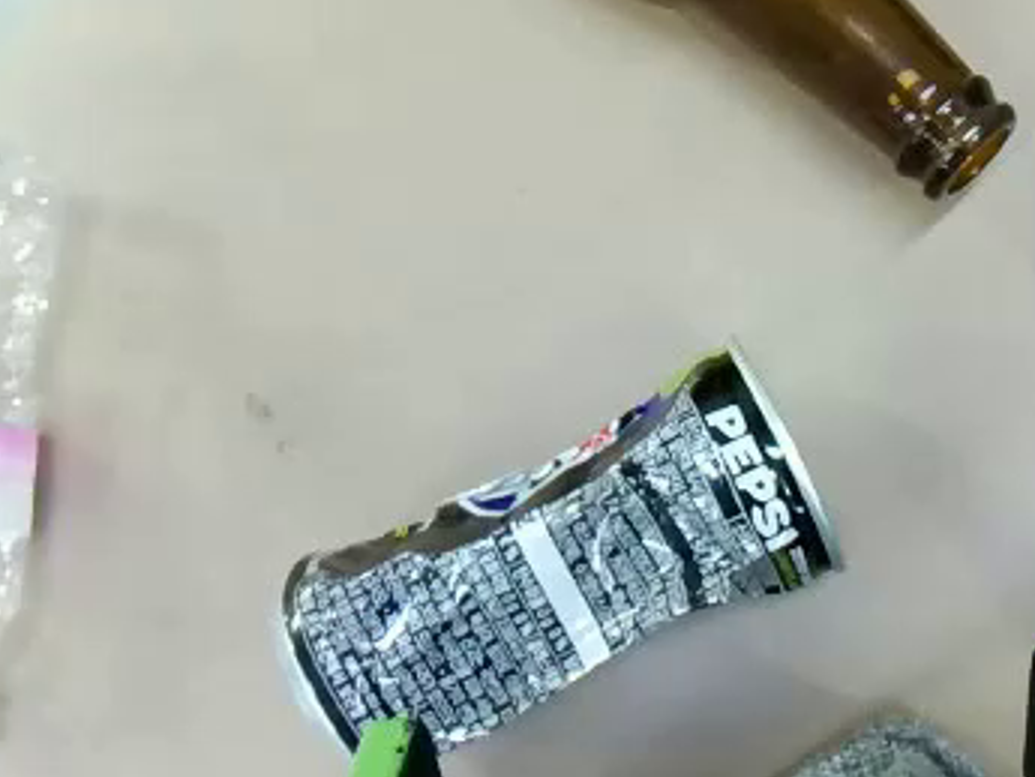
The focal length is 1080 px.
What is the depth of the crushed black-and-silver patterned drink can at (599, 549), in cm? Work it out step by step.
Physical size ≈ 10.3 cm
Edge pixels: (314, 692), (797, 451)
Size in pixels = √((797 − 314)² + (692 − 451)²) = 540 px
Distance from the camera = focal length × physical size ÷ size in pixels = 1080 × 10.3 ÷ 540 = 20.6 cm
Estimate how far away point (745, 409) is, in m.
0.19
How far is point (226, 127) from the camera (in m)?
0.28
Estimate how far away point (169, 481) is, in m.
0.27
